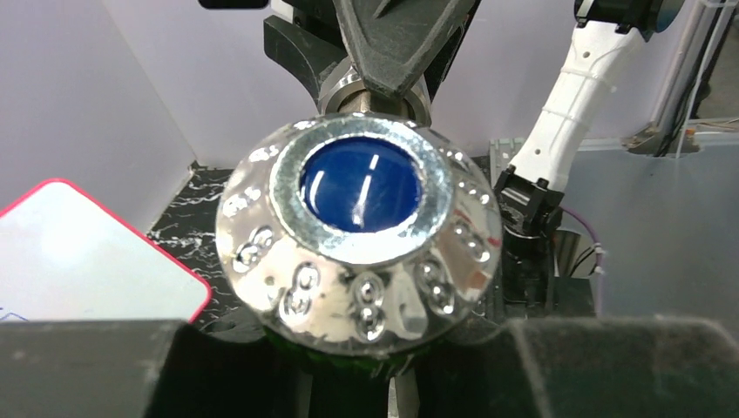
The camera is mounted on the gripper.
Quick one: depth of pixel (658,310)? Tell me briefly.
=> I'd estimate 18.7 inches.
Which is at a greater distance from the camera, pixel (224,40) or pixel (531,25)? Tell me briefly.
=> Pixel (224,40) is the farther one.
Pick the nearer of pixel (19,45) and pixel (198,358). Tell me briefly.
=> Pixel (198,358) is closer to the camera.
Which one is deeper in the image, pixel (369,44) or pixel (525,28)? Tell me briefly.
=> That would be pixel (525,28).
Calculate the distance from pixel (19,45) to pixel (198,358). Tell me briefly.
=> Somewhere around 32.9 inches.
